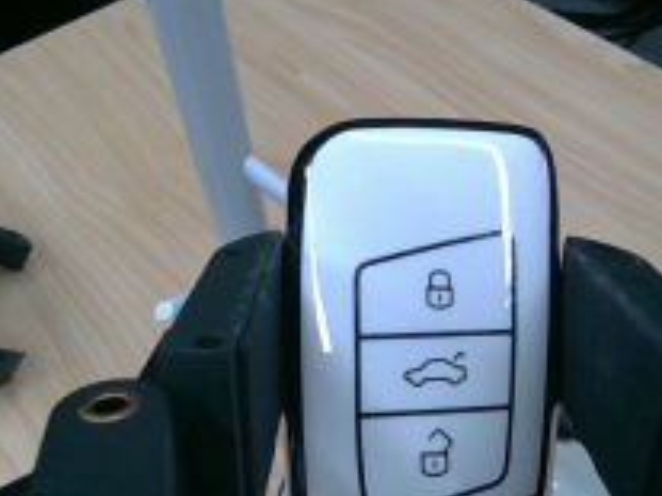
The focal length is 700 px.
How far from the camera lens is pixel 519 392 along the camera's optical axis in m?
0.098

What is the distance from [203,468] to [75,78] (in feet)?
1.563

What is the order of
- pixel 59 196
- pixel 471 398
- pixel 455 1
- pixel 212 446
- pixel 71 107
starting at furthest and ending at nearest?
pixel 455 1, pixel 71 107, pixel 59 196, pixel 471 398, pixel 212 446

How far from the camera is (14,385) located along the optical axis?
1.130 feet

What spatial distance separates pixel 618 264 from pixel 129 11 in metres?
0.525

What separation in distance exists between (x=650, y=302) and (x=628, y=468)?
0.79 inches

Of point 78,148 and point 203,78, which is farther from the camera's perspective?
point 78,148

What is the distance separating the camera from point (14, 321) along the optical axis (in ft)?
1.215

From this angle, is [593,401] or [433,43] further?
[433,43]

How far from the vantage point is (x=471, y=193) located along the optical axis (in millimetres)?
100

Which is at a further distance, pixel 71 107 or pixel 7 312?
pixel 71 107

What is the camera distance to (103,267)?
38.8 cm

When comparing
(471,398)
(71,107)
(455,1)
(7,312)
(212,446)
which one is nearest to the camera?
(212,446)

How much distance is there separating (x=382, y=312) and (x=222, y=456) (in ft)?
0.106

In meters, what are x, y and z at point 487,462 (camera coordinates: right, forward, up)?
(0.023, 0.098, -0.031)

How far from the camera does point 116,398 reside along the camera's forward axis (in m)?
0.072

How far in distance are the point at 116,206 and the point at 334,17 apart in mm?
220

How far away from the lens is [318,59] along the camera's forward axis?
487mm

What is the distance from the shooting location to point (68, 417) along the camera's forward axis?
68mm

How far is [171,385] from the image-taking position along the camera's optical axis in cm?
7.4

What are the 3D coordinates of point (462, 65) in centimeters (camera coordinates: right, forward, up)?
(8.9, 47.0, 12.3)

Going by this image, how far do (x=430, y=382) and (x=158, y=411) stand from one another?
0.042m

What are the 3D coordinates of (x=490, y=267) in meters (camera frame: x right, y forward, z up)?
(0.023, 0.098, -0.003)
